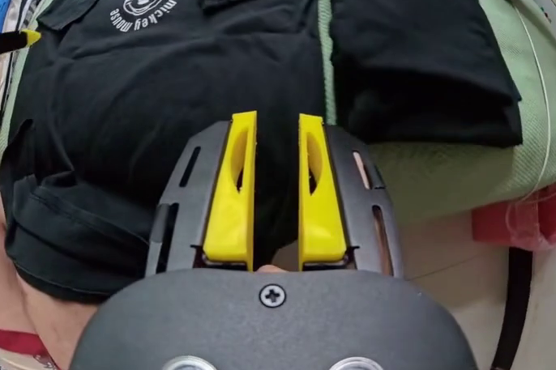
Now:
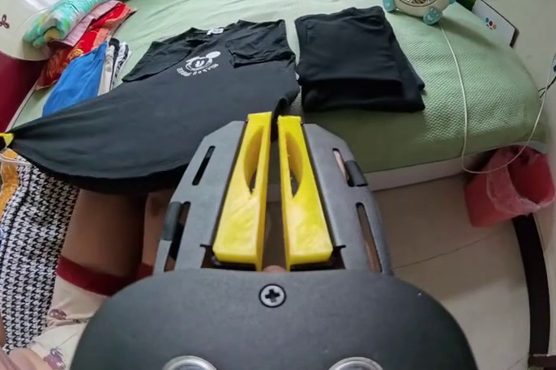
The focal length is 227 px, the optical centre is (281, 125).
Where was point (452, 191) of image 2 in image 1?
hidden
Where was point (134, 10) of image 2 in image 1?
out of view
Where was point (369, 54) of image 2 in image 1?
[459, 24]
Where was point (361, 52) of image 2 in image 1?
[447, 16]
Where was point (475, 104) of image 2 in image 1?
out of view
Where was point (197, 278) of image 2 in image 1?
on the gripper
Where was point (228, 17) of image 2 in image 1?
out of view
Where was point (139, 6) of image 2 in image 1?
out of view
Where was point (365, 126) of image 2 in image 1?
[441, 169]
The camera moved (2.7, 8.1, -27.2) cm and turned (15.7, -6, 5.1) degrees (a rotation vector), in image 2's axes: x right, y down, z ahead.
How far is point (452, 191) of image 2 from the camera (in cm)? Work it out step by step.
Same point in image 1: hidden, so can't triangulate
Depth: about 73.6 cm
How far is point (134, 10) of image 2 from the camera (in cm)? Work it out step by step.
Same point in image 1: out of view, so can't triangulate
Depth: about 107.9 cm
